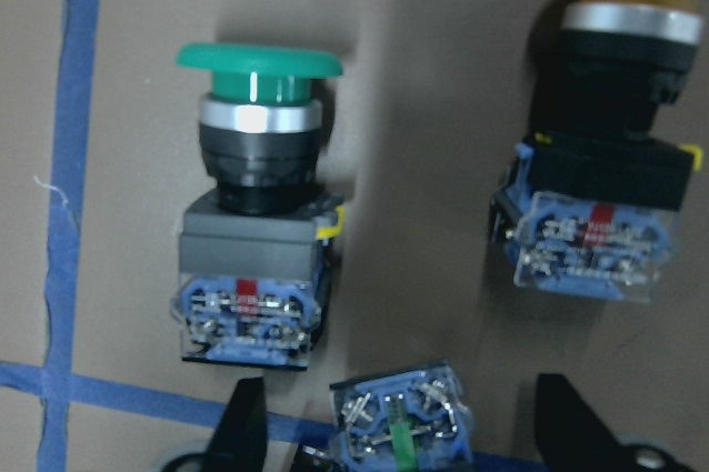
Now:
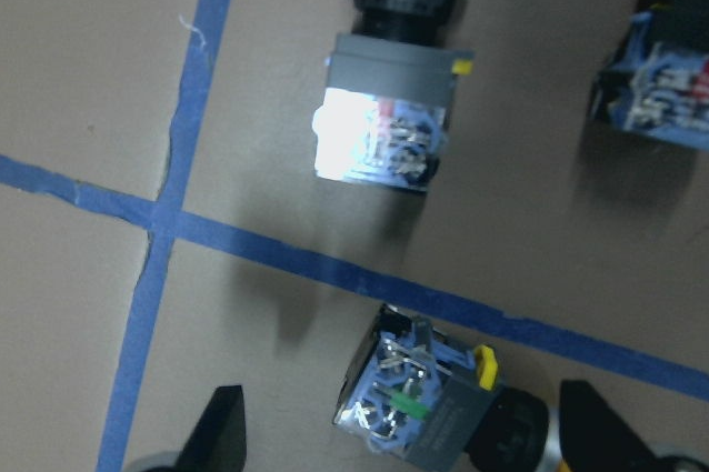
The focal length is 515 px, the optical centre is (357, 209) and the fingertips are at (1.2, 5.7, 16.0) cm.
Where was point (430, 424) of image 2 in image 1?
out of view
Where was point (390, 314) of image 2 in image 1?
[305, 462]
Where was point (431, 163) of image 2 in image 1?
[309, 333]
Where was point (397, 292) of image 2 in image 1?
[311, 434]
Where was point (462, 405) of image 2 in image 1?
out of view
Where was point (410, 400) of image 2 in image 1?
out of view
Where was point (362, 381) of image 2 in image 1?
out of view
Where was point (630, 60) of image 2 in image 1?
[519, 196]
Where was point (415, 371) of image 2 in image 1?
out of view
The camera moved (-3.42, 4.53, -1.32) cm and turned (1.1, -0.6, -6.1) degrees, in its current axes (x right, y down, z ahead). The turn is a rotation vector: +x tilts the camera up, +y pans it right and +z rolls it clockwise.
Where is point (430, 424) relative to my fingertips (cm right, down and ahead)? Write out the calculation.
Same point in image 1: out of view, so can't triangulate
Estimated depth ≈ 15.3 cm
Right of the camera = (x - centre x) × depth / focal length = (430 - 357) × 15.3 / 515 = 2.2 cm
Down from the camera = (y - centre y) × depth / focal length = (424 - 209) × 15.3 / 515 = 6.4 cm
From the fingertips = (right, down, depth) - fingertips = (2.2, 6.4, 15.3) - (1.2, 5.7, 16.0) = (1.0, 0.7, -0.7) cm
Between the fingers? yes
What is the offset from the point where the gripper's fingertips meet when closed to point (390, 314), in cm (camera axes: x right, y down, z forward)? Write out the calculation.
Same point in image 1: (305, 462)
Lens distortion: small
Without the rotation = (305, 462) rotated by (-1.1, 0.6, 6.1) degrees = (283, 467)
Disparity in y = 467 - 314 = 153 px
Pixels from centre = 467 - 209 = 258 px
Depth = (focal length × move down - pixels from centre × move ahead) / disparity = (515 × 4.53 - 258 × (-1.32)) / 153 = (2332.95 - (-340.56)) / 153 = 2673.51 / 153 = 17.5 cm
Right of the camera = (x - centre x) × depth / focal length = (390 - 357) × 17.5 / 515 = 1.1 cm
Down from the camera = (y - centre y) × depth / focal length = (314 - 209) × 17.5 / 515 = 3.6 cm
From the fingertips = (right, down, depth) - fingertips = (1.1, 3.6, 17.5) - (1.2, 5.7, 16.0) = (-0.1, -2.1, 1.5) cm
Between the fingers? no
